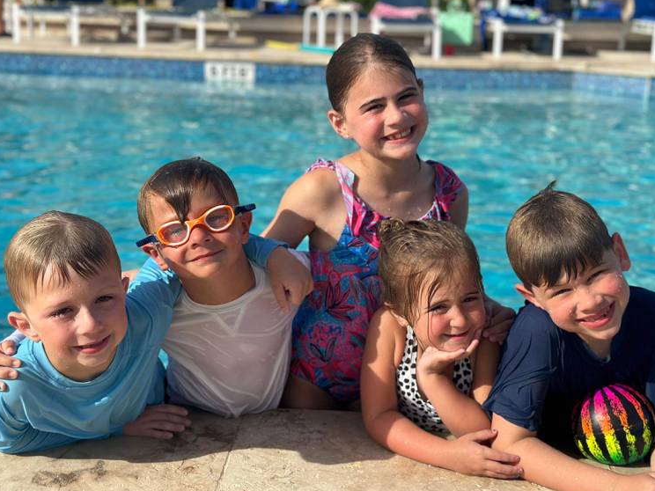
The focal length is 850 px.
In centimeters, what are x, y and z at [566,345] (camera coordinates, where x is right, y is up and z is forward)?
(75, -31, 266)

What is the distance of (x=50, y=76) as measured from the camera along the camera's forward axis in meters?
14.0

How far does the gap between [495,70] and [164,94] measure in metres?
5.42

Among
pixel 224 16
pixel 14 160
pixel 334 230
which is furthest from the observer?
pixel 224 16

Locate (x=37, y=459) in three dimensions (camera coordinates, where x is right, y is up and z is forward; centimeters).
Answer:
(-91, -68, 271)

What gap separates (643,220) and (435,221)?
185 inches

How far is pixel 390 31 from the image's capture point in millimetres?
15379

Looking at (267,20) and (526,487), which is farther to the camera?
(267,20)

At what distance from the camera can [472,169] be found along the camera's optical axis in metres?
8.64

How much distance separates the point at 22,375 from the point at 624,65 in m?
13.7

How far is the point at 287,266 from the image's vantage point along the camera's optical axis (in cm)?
290

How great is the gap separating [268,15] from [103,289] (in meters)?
15.8

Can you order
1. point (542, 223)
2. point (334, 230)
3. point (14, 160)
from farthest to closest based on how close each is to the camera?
point (14, 160), point (334, 230), point (542, 223)

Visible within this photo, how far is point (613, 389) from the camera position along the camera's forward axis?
8.81 ft

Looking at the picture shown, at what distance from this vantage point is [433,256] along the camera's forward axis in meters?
2.69

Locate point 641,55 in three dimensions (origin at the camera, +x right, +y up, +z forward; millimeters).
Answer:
(6170, 3730, 16705)

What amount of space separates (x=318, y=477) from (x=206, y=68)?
39.3 feet

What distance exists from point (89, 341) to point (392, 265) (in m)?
0.98

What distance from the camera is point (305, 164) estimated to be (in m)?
8.79

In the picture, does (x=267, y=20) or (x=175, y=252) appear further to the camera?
(x=267, y=20)

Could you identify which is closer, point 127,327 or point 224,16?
point 127,327

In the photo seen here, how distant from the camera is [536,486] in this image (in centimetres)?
258

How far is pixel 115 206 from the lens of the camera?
23.7 ft
